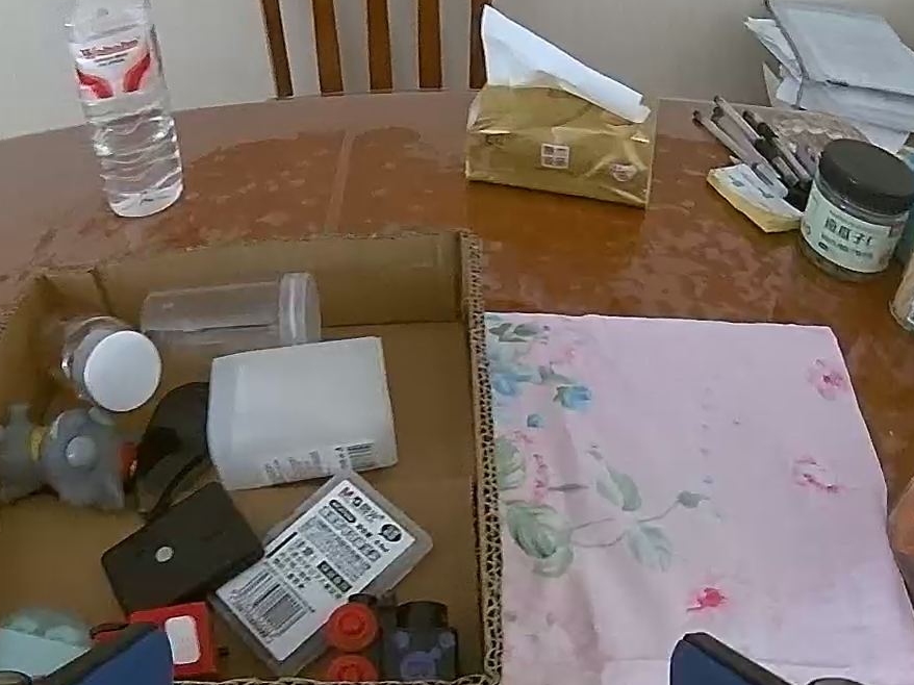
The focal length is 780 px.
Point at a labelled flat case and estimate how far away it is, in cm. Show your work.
Location: (347, 564)
Edges: (252, 640), (391, 505)
Apparent span = sqrt((391 - 252)^2 + (640 - 505)^2) = 194 px
Physical span: about 8.4 cm
Distance = focal length * physical span / apparent span = 780 * 8.4 / 194 = 33.8 cm
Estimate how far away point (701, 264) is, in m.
0.487
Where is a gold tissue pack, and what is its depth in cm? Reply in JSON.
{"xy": [560, 142], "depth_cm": 50.1}
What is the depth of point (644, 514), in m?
0.368
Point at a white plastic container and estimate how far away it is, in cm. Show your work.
Location: (305, 412)
Edges: (208, 426), (391, 400)
Apparent span = sqrt((391 - 208)^2 + (426 - 400)^2) = 185 px
Physical span: about 8.3 cm
Distance = focal length * physical span / apparent span = 780 * 8.3 / 185 = 35.0 cm
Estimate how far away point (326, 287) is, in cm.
41.8
